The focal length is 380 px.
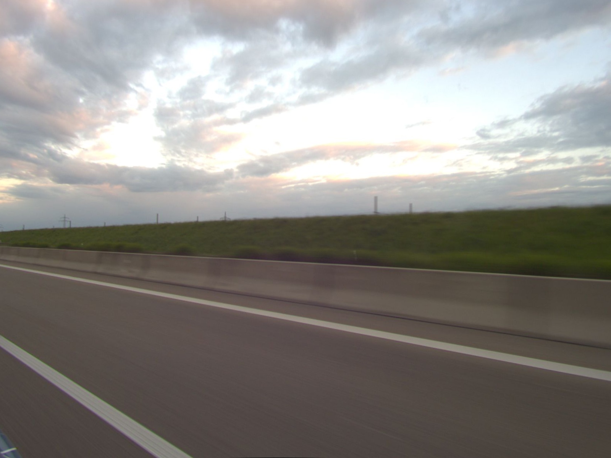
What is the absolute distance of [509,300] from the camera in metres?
5.74

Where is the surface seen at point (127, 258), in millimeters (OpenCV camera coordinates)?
(-6167, 994, 12797)

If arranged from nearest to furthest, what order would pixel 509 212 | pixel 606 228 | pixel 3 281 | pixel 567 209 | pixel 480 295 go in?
1. pixel 480 295
2. pixel 3 281
3. pixel 606 228
4. pixel 567 209
5. pixel 509 212

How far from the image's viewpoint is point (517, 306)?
5.69m

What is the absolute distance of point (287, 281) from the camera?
27.2 feet

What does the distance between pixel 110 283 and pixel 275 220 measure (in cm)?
3345

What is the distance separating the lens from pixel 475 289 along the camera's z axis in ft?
19.9

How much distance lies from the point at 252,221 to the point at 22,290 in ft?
123

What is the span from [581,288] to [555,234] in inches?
956

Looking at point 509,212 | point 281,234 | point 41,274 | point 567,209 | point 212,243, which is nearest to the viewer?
point 41,274

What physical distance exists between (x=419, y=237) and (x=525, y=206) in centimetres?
771

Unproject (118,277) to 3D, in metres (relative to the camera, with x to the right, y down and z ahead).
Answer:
(-6.42, 1.62, 12.66)

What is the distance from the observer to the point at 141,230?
62429mm

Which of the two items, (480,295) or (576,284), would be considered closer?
(576,284)

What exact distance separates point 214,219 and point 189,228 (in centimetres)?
469

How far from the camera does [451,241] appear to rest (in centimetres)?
2904

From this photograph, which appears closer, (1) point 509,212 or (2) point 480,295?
(2) point 480,295

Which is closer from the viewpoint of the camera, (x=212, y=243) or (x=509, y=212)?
(x=509, y=212)

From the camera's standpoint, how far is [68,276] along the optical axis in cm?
1385

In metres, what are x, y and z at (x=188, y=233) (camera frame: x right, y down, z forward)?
(-16.23, 0.63, 51.86)

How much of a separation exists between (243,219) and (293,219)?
7.19m

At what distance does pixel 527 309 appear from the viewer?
5570 mm

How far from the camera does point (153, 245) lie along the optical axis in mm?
53010
